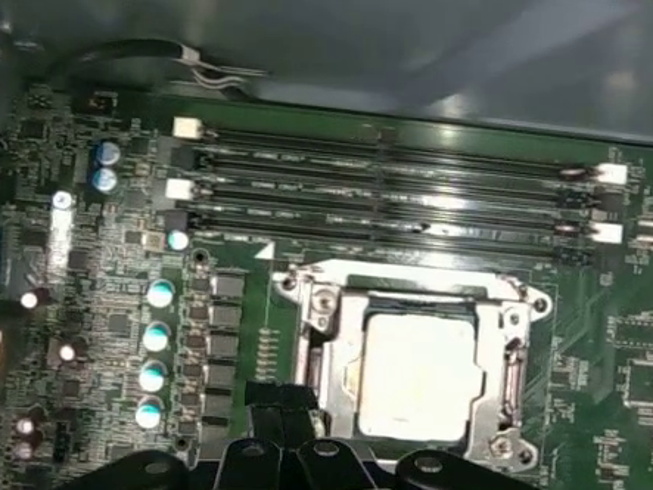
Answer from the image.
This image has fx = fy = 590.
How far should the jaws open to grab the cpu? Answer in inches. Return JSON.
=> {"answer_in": 1.7}
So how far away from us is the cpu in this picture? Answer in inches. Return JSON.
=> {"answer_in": 8.1}
